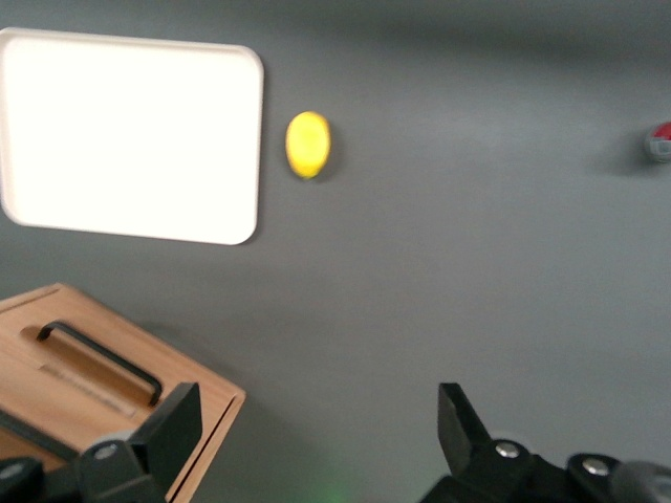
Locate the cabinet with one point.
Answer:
(63, 314)

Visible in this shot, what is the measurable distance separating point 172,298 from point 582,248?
61.0 centimetres

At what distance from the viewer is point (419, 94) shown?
542 mm

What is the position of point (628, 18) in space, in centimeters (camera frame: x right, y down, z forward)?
(36.7, -29.8, 51.1)

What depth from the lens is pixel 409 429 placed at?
0.647 m

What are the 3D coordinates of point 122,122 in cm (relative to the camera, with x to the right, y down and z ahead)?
(-30.9, -18.4, 56.7)

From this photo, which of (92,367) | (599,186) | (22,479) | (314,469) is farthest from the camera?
(314,469)

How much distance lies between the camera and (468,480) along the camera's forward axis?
81 mm

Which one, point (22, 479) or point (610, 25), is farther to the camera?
point (610, 25)

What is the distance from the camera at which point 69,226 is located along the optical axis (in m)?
0.602

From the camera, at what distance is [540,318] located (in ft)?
1.960

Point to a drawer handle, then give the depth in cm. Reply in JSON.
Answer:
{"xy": [106, 353], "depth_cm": 49.7}

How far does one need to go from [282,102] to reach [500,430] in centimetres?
60.0

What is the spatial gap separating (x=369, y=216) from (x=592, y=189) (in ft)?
1.022

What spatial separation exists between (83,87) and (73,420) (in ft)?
1.439

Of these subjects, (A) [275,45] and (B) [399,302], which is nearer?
(A) [275,45]

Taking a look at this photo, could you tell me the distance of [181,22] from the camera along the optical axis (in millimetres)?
537

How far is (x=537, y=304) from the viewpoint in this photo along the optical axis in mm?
594

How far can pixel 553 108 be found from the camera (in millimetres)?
537
